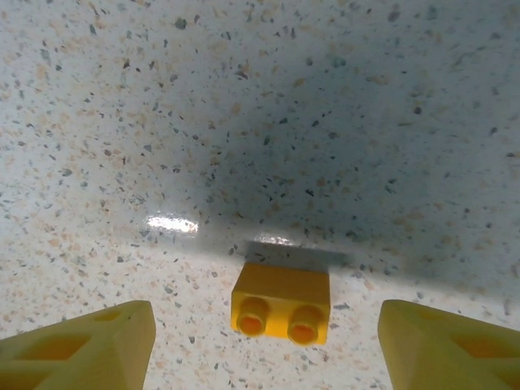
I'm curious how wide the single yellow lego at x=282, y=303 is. ~3.2 centimeters
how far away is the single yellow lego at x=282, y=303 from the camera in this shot ~9.9 centimeters
